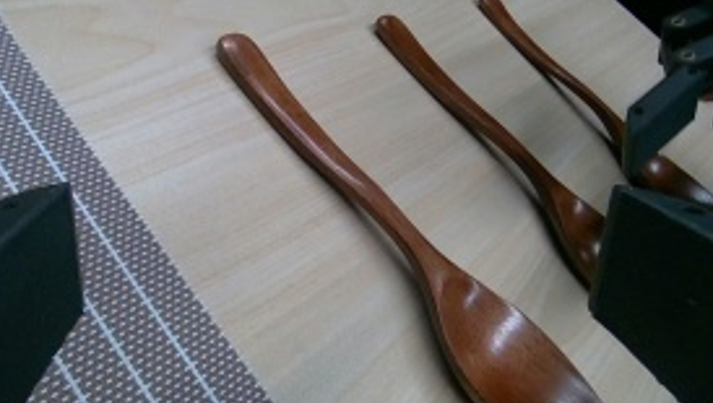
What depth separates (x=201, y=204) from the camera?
0.17m

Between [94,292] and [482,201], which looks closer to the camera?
[94,292]

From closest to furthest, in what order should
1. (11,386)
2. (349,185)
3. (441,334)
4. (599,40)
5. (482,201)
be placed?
(11,386) → (441,334) → (349,185) → (482,201) → (599,40)

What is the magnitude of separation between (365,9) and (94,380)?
0.22 metres

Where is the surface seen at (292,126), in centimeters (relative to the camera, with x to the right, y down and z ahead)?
(-2.3, -2.7, 20.0)

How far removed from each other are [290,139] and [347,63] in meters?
0.07

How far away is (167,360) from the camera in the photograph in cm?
13.7

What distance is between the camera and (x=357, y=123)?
9.04 inches

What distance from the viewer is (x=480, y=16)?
0.35 m

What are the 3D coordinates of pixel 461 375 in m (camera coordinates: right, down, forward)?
(0.030, 0.050, 0.172)

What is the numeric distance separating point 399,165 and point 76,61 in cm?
12.5

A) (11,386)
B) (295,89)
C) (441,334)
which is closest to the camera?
(11,386)

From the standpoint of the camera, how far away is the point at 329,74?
0.784 feet

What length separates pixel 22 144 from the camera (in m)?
0.15

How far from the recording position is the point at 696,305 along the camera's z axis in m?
0.08

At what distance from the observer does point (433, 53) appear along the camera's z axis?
11.62 inches

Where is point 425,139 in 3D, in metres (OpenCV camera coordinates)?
(0.029, -0.027, 0.248)

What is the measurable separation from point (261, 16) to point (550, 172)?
0.14 metres

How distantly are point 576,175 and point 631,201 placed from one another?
0.708 ft

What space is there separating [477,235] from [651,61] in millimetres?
324

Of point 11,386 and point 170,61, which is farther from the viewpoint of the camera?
point 170,61

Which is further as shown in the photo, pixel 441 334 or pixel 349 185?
pixel 349 185

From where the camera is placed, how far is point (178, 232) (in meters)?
0.16
